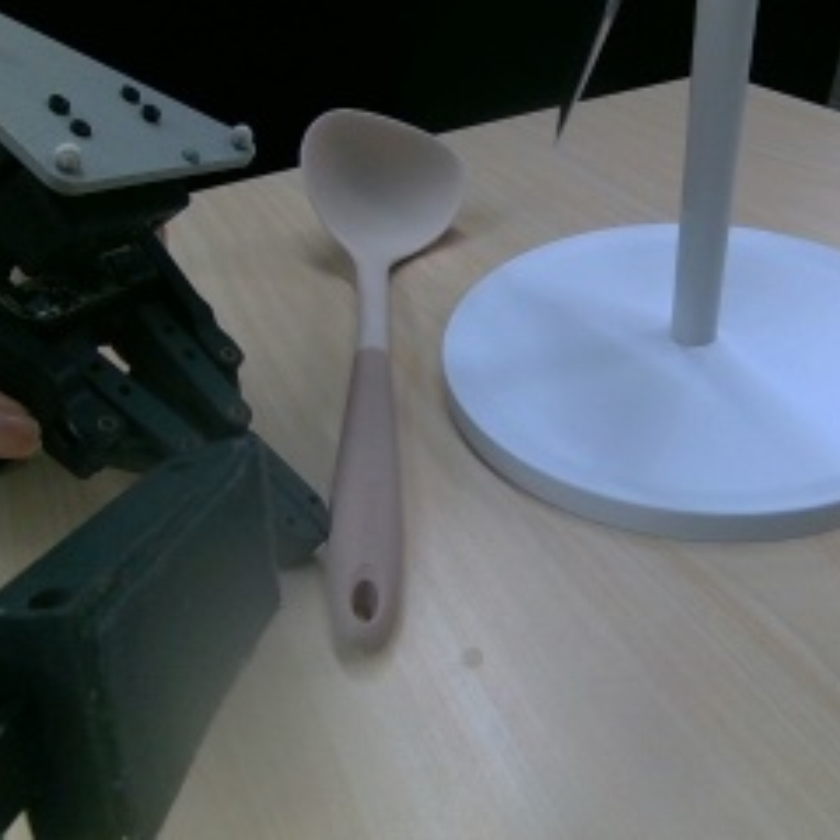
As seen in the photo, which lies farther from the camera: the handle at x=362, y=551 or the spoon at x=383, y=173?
spoon
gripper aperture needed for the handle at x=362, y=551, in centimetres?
2.2
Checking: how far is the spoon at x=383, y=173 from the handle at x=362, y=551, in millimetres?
254
